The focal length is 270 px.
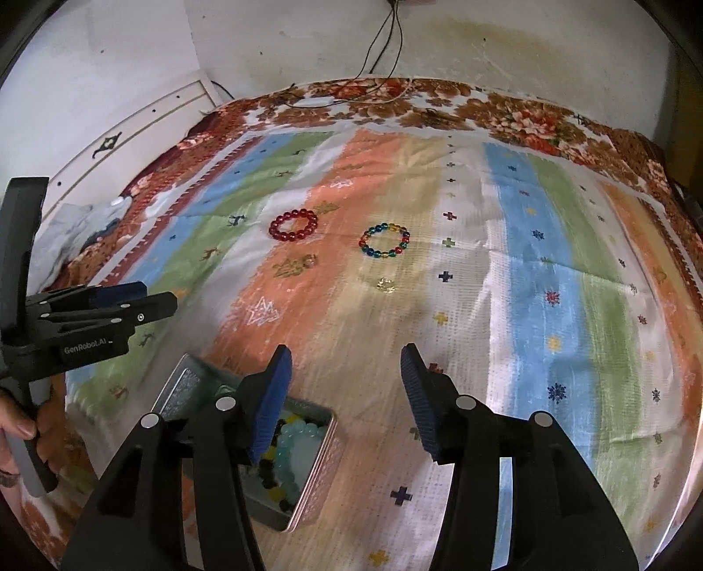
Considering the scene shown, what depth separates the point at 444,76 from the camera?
2.307ft

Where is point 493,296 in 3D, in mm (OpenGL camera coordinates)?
(158, -10, -271)

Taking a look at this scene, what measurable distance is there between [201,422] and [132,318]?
4.50 inches

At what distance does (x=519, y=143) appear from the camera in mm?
524

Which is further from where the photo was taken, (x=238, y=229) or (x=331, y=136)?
(x=331, y=136)

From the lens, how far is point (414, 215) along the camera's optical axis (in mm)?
372

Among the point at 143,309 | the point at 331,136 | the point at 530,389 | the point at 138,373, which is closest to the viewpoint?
the point at 143,309

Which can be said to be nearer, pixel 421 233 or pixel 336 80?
pixel 421 233

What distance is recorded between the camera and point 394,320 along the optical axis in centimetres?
27.2

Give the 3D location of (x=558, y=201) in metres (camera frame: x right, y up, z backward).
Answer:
(0.388, 0.162, -0.375)

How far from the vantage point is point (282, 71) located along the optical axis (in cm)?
83.4

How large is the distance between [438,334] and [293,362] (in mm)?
145

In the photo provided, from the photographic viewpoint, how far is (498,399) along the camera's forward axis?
19.9 centimetres

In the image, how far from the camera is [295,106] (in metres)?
0.793

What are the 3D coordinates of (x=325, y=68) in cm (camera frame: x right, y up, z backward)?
(-9.9, 85.9, -79.9)

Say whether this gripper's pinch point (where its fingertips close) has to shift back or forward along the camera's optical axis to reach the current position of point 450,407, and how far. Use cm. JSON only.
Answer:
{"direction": "back", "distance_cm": 5.4}

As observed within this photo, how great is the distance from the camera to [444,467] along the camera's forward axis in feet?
0.548

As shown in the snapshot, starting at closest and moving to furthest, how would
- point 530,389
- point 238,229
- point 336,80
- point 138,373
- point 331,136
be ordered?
point 530,389, point 138,373, point 238,229, point 331,136, point 336,80

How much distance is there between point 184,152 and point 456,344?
0.974m

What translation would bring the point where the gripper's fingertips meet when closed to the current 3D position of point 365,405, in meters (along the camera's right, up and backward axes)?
(0.012, -0.066, -0.090)

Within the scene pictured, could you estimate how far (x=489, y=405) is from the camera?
19.7 centimetres

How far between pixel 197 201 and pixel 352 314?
44.6 cm

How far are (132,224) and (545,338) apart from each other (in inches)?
32.38

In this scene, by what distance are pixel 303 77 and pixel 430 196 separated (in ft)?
2.956

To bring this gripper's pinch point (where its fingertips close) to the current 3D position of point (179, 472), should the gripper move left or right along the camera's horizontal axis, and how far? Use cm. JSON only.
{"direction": "left", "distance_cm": 5.2}

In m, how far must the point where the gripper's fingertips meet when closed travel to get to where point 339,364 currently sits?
0.124

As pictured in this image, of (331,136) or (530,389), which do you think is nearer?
(530,389)
